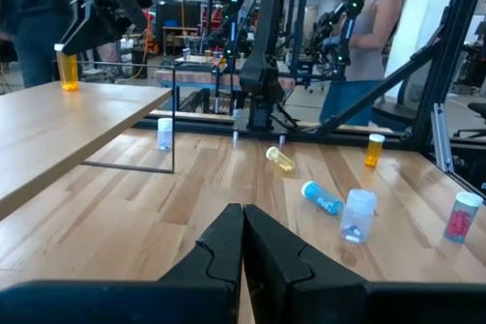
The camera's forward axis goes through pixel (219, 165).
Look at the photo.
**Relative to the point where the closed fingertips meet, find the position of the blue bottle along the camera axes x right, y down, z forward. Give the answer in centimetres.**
(13.6, 2.1, 36.6)

